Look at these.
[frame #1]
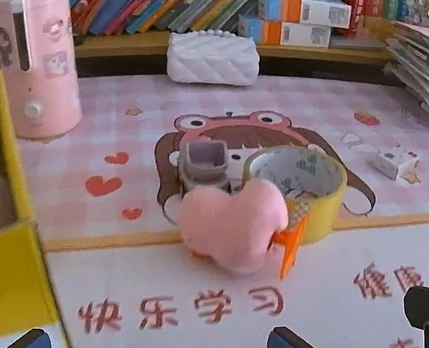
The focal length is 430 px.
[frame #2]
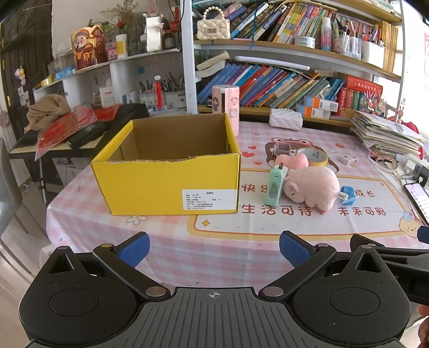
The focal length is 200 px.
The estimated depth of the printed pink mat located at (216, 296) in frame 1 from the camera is 28.0 cm.
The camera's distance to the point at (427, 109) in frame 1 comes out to 59.4 cm.
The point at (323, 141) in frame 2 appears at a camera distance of 62.7 cm.
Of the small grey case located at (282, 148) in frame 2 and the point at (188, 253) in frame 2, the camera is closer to the point at (188, 253) in frame 2.
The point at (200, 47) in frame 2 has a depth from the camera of 71.5 cm.
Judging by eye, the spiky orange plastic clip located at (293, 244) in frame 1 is 28.0 cm from the camera.
